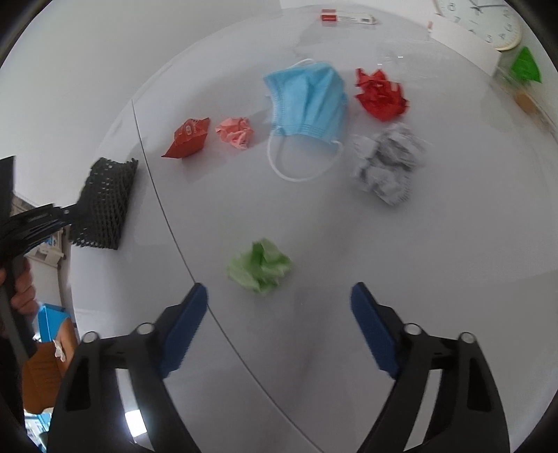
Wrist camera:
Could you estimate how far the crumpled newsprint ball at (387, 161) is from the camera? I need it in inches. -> 5.6 in
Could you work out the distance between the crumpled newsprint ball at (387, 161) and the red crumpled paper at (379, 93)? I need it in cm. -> 8.9 cm
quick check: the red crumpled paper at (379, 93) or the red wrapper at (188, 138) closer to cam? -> the red crumpled paper
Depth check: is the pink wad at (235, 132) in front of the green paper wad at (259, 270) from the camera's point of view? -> no
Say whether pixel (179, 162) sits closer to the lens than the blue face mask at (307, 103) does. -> no
